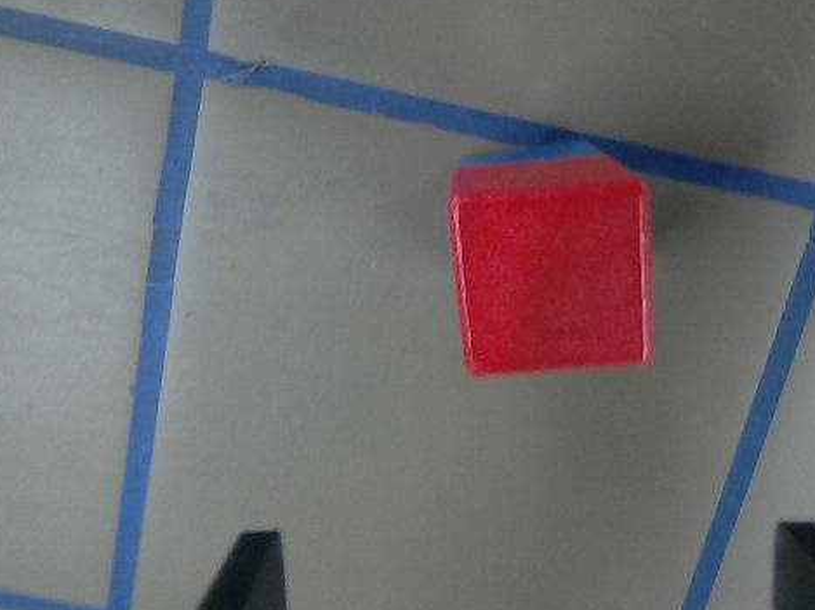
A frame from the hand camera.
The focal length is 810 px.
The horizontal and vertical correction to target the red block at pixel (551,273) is 0.4 in right and 1.9 in up.
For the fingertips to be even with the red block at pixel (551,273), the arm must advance 1.8 in.
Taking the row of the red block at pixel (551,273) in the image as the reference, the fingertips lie below it.
